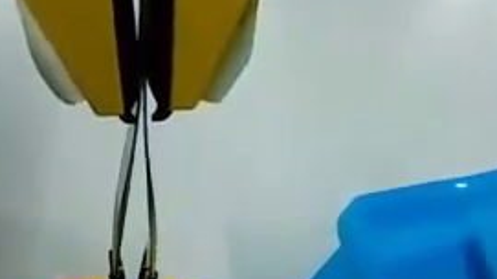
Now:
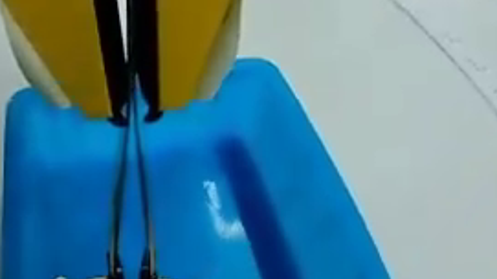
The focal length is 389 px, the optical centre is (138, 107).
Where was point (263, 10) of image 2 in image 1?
[451, 80]
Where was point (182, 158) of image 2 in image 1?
[438, 265]
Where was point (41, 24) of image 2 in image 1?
moved
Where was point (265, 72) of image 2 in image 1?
out of view
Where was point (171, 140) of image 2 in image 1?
[436, 246]
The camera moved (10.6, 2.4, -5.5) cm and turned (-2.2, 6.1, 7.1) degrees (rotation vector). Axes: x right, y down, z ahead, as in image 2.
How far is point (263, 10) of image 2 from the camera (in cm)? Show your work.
Match in image 1: (451, 80)
Lens distortion: too large to triangulate
Depth by eye ≈ 30.4 cm
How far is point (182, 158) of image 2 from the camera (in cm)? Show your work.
Match in image 1: (438, 265)
Lens distortion: too large to triangulate
Depth by eye ≈ 19.7 cm
